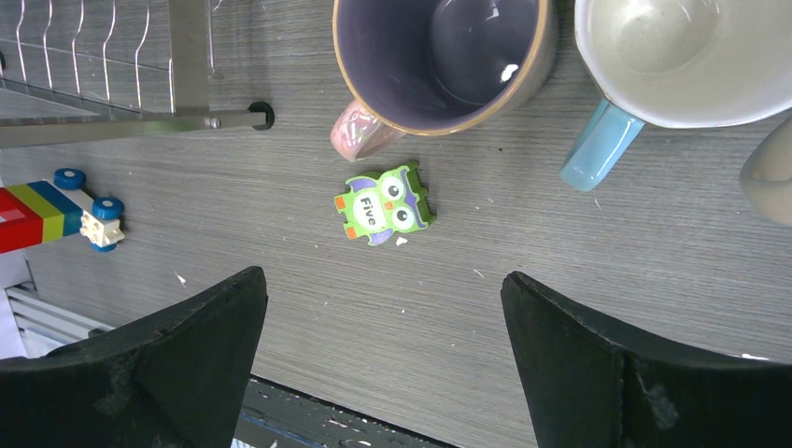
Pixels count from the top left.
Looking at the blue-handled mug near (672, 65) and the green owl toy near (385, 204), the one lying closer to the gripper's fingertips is the green owl toy.
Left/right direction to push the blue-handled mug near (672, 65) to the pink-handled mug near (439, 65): left.
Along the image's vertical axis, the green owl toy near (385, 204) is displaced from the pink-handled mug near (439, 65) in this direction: down.
